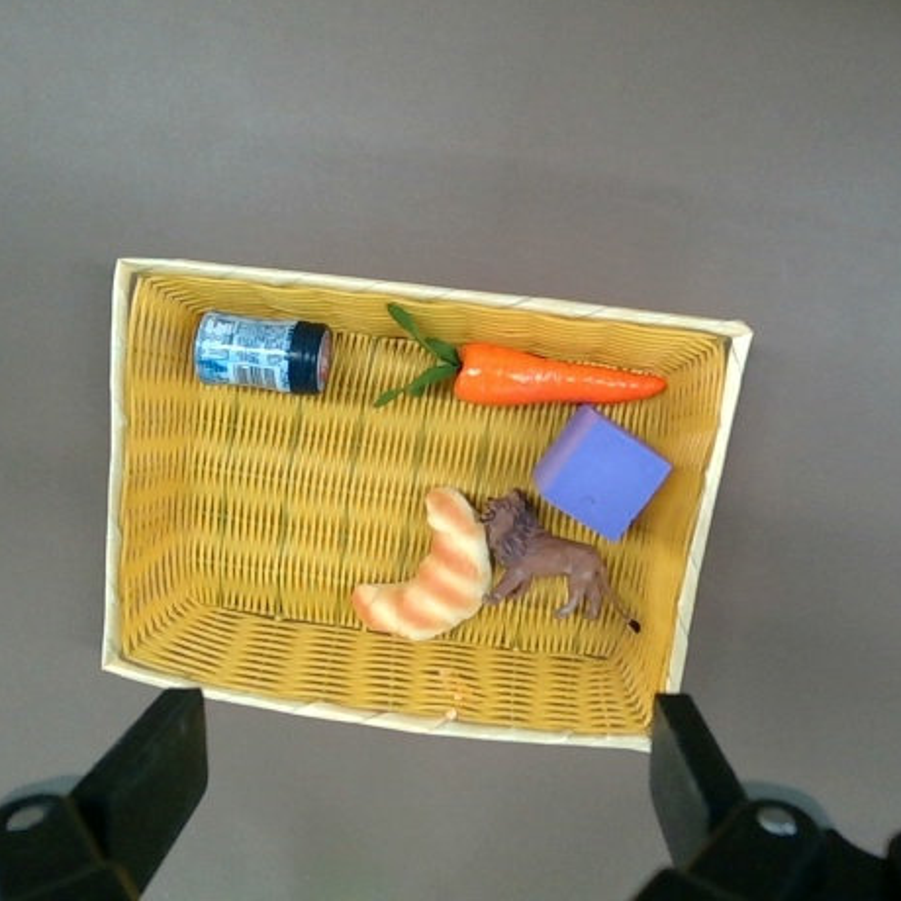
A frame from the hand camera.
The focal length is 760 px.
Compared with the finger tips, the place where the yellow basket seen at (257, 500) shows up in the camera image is higher.
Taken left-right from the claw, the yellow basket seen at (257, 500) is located 0.151 meters left.
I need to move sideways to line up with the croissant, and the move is 0.033 meters left.
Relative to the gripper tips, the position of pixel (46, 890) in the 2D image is lower.
